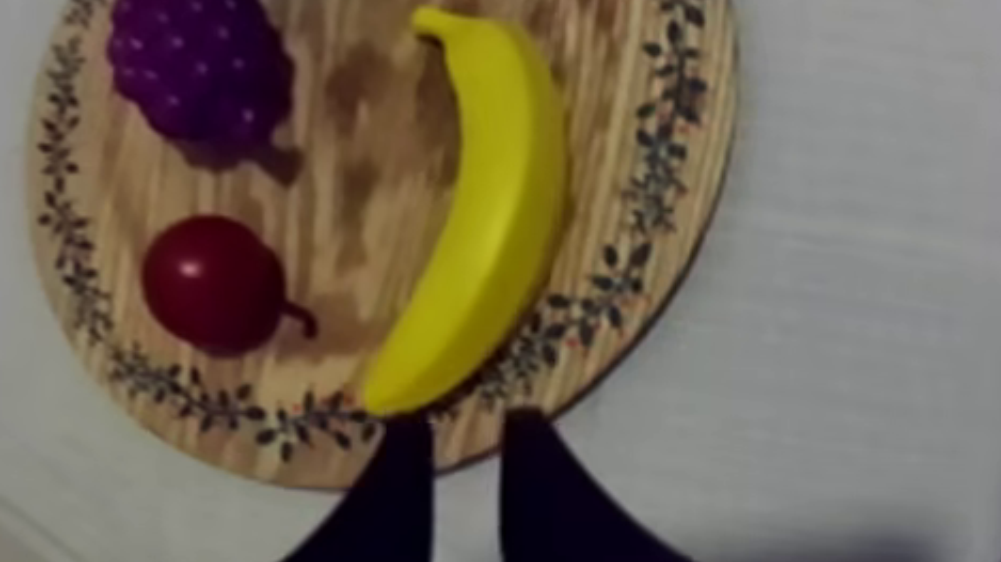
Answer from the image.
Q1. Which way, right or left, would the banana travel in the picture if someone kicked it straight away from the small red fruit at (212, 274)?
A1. Right

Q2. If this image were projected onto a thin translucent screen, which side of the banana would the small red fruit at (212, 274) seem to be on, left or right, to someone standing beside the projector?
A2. Left

